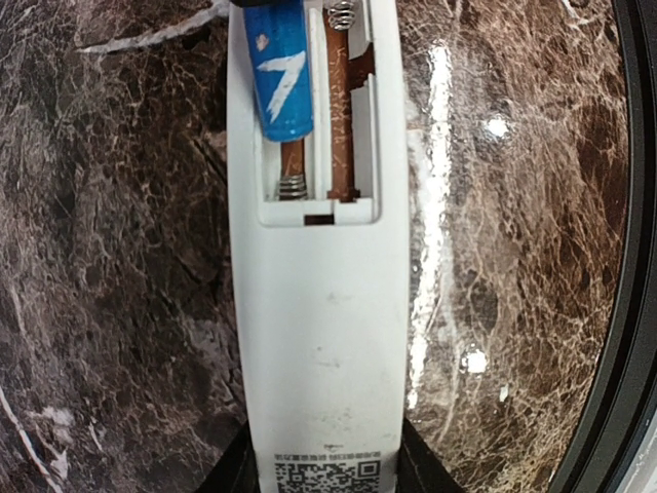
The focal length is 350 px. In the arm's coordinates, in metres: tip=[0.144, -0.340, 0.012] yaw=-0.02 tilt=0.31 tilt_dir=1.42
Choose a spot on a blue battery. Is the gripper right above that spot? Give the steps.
Blue battery: at (277, 36)
Spot straight below the gripper: (328, 434)
Gap right in the image ≈ -0.009 m
Gap up in the image ≈ 0.092 m
Image right, in the arm's axes = (cos(yaw), sin(yaw)) = (cos(-0.02), sin(-0.02)) = (1.000, -0.020)
Image up, in the arm's axes = (-sin(yaw), cos(yaw)) = (0.020, 1.000)
Move = gap right * image right + gap up * image up = -0.009 * (1.000, -0.020) + 0.092 * (0.020, 1.000) = (-0.007, 0.092) m
New position = tip + move = (0.144, -0.340) + (-0.007, 0.092) = (0.137, -0.248) m
Length of the move = sqrt((-0.007)^2 + 0.092^2) = 0.092 m
Lined up (within 0.02 m)? 0.092 >= 0.02, so no
